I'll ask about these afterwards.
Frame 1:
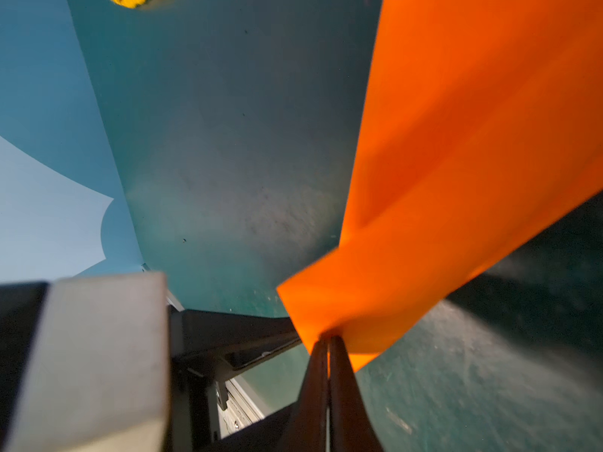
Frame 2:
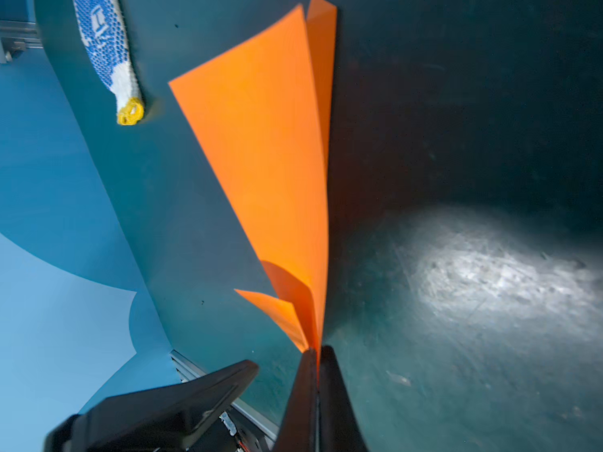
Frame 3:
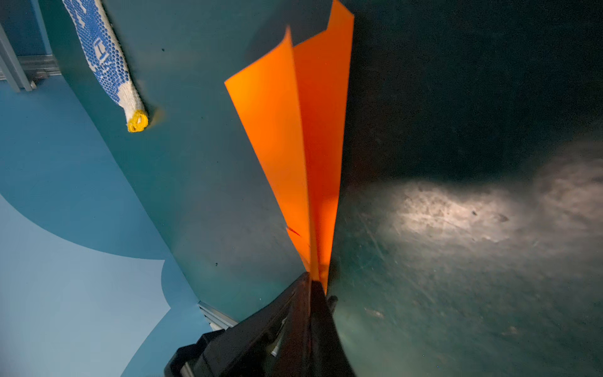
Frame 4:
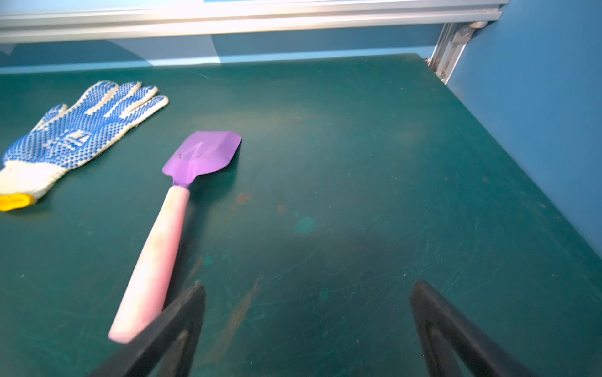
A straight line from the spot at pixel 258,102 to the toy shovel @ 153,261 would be 22.9 centimetres long.
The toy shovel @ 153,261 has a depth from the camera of 14.8 centimetres.
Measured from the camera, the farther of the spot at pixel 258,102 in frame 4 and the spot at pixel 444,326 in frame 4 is the spot at pixel 258,102 in frame 4.
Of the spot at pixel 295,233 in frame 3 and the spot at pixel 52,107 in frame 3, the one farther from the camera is the spot at pixel 52,107 in frame 3.
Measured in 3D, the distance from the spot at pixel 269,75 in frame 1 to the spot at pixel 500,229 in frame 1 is 12.2 centimetres.
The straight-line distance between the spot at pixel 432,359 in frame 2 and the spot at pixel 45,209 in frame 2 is 71.7 centimetres.
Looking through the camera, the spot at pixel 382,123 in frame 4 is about 27.8 centimetres away.
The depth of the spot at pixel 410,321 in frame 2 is 14.3 centimetres.
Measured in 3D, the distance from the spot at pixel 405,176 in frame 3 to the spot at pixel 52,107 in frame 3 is 79.7 centimetres.
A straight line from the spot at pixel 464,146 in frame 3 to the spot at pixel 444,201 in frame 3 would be 2.6 centimetres long.
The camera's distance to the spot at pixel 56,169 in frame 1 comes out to 50.8 centimetres.
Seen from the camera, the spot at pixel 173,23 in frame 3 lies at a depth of 16.9 centimetres.
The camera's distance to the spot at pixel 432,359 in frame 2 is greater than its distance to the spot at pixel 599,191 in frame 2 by 6.3 centimetres.
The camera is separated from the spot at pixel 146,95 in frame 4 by 30.9 centimetres.
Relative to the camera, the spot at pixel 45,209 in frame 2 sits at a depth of 55.5 centimetres.
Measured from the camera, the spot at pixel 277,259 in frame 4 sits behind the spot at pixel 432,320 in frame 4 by 9.2 centimetres.
